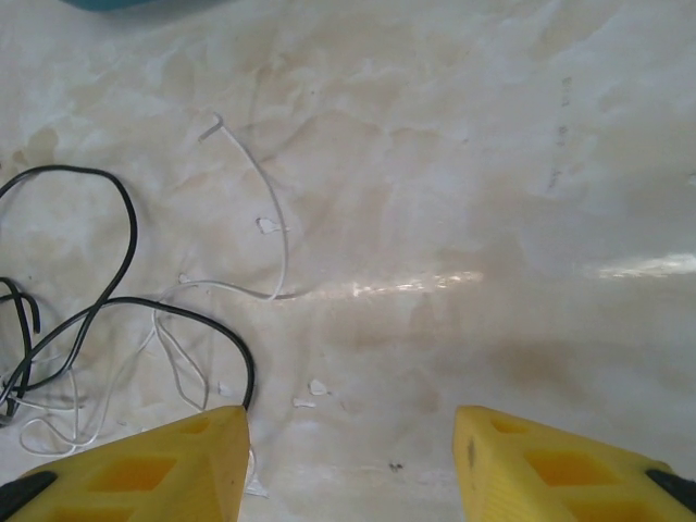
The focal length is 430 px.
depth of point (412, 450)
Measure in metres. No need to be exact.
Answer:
0.16 metres
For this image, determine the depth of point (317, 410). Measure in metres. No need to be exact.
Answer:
0.18 metres
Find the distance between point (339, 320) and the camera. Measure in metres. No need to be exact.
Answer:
0.17 metres
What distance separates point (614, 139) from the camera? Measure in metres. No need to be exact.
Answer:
0.14 metres
